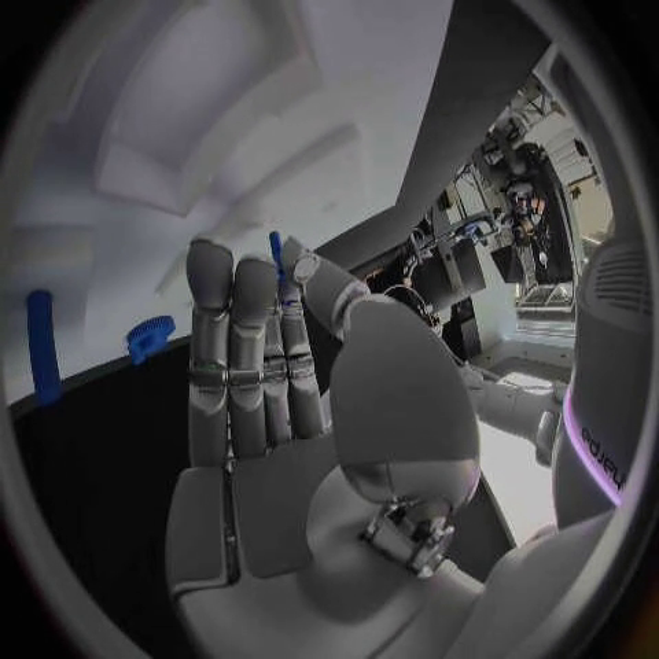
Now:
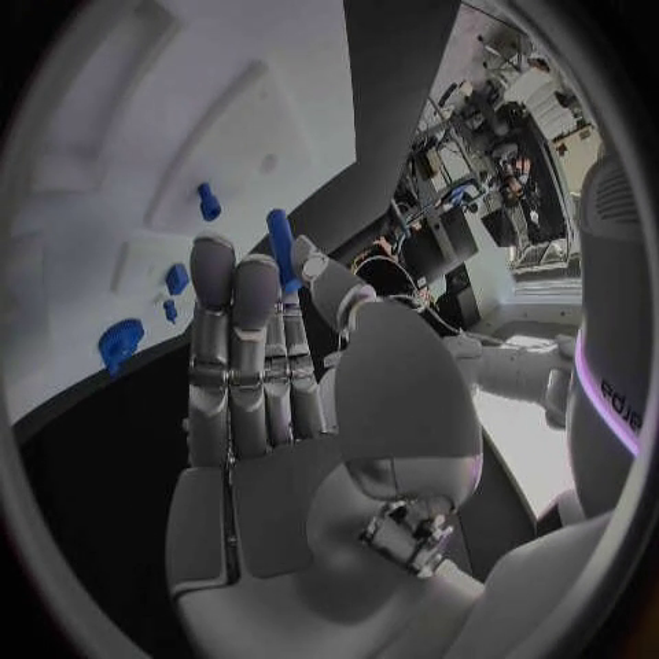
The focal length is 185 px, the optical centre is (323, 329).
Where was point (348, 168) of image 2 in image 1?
[387, 209]
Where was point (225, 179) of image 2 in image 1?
[294, 211]
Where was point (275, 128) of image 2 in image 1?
[347, 178]
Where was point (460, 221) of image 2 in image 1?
[471, 255]
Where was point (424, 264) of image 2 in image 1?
[433, 292]
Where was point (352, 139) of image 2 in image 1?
[398, 189]
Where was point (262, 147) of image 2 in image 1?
[332, 191]
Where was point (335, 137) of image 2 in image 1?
[386, 188]
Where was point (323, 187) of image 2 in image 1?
[361, 222]
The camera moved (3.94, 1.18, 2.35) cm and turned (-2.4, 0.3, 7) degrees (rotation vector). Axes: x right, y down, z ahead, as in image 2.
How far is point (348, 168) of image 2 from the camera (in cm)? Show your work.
In image 1: (387, 209)
Lens distortion: too large to triangulate
Estimated depth ≈ 20.9 cm
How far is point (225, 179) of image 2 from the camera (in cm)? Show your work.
In image 1: (294, 211)
Lens distortion: too large to triangulate
Estimated depth ≈ 11.0 cm
